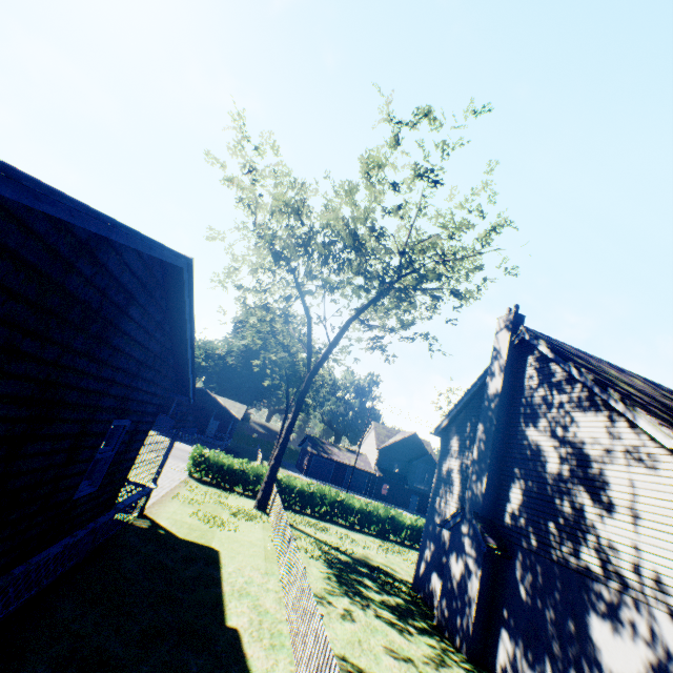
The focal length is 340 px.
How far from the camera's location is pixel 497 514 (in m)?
11.9

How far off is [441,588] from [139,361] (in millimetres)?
12930

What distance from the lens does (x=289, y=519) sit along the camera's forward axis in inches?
776

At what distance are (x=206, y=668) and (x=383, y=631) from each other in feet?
19.6

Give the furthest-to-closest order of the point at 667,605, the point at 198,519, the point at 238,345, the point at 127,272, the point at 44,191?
the point at 238,345
the point at 198,519
the point at 667,605
the point at 127,272
the point at 44,191

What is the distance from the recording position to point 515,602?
10008mm

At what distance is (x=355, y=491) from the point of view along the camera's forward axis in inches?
1965

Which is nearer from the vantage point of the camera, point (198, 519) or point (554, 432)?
point (554, 432)

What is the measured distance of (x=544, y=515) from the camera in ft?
33.4

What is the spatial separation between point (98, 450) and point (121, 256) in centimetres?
425

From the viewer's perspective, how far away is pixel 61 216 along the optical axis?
2941 mm

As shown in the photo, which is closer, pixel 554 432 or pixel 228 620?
pixel 228 620

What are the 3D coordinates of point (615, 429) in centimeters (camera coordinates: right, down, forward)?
(756, 252, 912)

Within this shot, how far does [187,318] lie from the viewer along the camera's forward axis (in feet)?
24.4

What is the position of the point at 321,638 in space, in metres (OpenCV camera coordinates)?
(-0.29, 5.71, 6.36)

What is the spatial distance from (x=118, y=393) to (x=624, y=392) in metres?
12.7

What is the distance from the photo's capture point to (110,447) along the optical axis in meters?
7.70

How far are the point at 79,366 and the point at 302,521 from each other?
1876cm

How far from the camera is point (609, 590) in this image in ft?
25.9

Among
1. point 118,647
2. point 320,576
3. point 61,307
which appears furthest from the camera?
point 320,576

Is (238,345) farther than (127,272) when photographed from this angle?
Yes

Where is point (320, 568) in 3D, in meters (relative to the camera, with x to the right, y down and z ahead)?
(-0.66, 9.32, 13.53)

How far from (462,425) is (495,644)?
7.78 m
